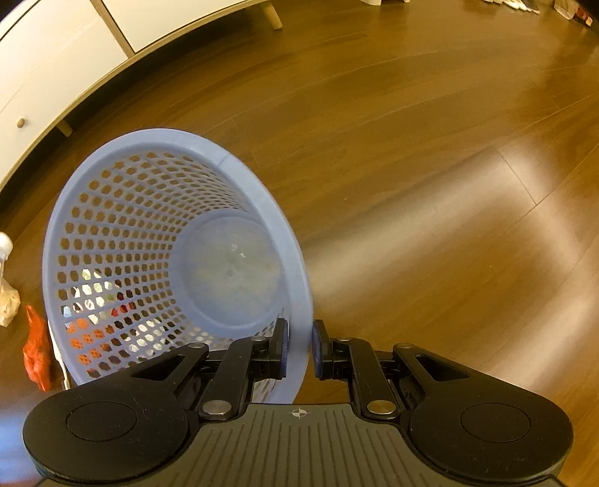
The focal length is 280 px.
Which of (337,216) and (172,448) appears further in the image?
(337,216)

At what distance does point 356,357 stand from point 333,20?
29.65 inches

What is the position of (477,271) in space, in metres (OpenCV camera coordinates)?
(0.244, 0.015, 0.338)

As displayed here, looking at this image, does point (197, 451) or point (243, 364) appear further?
point (243, 364)

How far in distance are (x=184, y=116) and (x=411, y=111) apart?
1.355 ft

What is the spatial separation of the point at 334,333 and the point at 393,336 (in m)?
0.074

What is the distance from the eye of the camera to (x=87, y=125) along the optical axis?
485mm

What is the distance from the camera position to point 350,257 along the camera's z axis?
1.170ft

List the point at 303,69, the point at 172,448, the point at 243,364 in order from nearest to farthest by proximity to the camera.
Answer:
the point at 172,448 → the point at 243,364 → the point at 303,69

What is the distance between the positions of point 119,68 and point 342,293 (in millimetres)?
677

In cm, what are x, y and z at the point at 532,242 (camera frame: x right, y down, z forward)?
(36.9, -2.9, 34.1)

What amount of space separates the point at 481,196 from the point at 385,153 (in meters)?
0.168

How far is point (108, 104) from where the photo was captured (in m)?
0.494

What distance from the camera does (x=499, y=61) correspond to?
0.449m

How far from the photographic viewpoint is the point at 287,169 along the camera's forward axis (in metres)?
0.395

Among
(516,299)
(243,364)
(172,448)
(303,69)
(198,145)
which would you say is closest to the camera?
(172,448)

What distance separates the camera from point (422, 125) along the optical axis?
402 millimetres

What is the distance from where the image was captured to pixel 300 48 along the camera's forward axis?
0.472m

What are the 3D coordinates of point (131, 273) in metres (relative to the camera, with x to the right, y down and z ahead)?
(-0.131, 0.010, 0.185)

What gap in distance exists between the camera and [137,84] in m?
0.497

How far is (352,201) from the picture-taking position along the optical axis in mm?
375

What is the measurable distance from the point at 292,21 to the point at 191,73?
0.951 ft

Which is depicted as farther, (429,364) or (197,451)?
(429,364)
